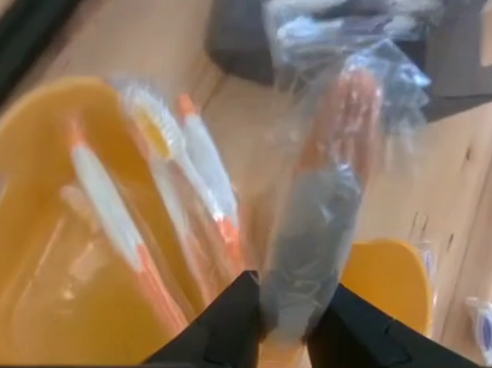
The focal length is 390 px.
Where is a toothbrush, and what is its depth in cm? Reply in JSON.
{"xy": [95, 180], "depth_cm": 16.2}
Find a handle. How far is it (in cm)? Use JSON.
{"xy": [471, 84], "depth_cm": 24.3}
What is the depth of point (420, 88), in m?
0.25
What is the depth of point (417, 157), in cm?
30.1
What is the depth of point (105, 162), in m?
0.17
